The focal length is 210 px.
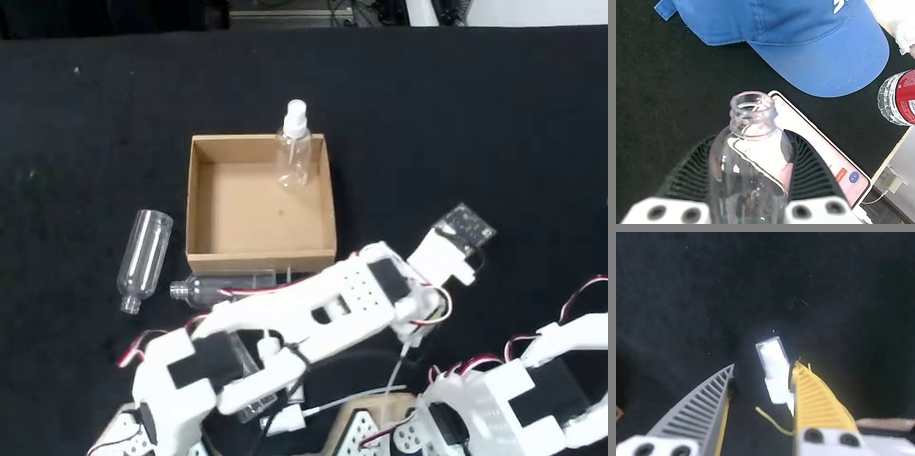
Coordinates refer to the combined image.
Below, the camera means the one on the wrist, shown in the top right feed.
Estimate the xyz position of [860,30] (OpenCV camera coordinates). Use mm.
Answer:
(110, -90, 241)

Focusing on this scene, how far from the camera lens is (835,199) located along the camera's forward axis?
0.265ft

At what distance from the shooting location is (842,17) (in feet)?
0.653

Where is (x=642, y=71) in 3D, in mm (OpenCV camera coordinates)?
(-125, -40, 223)

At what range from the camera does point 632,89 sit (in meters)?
0.220

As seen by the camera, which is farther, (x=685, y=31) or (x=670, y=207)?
(x=685, y=31)

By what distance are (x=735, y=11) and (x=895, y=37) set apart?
0.205 meters

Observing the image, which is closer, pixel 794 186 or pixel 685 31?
pixel 794 186

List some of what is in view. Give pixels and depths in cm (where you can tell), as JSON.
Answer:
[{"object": "blue cap", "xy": [803, 37], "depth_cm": 20.7}, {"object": "phone", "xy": [816, 140], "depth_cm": 24.0}, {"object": "red-labelled bottle", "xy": [898, 98], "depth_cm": 23.1}, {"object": "clear bottle", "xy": [749, 159]}]

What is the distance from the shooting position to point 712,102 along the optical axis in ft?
0.757

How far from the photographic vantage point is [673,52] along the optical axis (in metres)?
0.229

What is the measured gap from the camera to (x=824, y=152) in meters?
0.239

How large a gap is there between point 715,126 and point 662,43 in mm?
106

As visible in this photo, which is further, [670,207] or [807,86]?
[807,86]

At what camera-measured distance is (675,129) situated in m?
0.224

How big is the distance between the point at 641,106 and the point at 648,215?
0.174 metres

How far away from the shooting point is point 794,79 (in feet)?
0.792

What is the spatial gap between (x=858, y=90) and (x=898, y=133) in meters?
0.077
